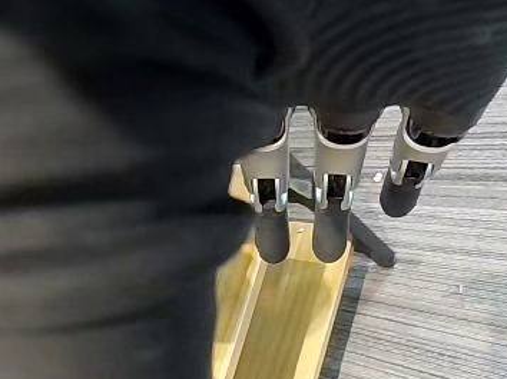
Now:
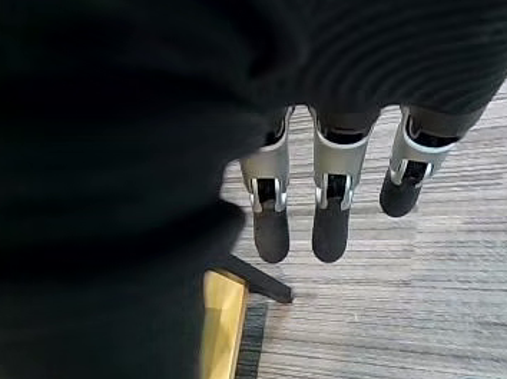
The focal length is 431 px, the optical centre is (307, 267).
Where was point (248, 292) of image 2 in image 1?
[353, 250]
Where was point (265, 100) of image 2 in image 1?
on the gripper
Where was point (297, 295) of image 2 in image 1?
[399, 260]
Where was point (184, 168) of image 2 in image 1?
on the gripper
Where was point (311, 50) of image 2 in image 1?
on the gripper
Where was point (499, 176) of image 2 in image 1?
out of view
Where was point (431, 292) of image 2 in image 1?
out of view
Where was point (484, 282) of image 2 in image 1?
out of view
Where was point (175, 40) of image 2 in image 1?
on the gripper
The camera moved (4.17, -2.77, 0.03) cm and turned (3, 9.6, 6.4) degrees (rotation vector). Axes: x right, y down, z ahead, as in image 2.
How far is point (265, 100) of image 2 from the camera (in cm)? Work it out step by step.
In image 1: it moves with the camera, so can't triangulate
Estimated depth ≈ 5.7 cm
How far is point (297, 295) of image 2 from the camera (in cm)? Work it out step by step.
In image 1: (399, 260)
Lens distortion: small
Corrected for the turn = (399, 260) rotated by (-3, -9.6, -6.4) degrees = (325, 276)
Disparity in x = 325 - 297 = 28 px
Pixels from centre = 325 - 307 = 18 px
Depth = (focal length * move right - pixels from centre * move ahead) / disparity = (431 * 4.17 - 18 * 0.03) / 28 = (1797.27 - 0.54) / 28 = 1796.73 / 28 = 64.2 cm
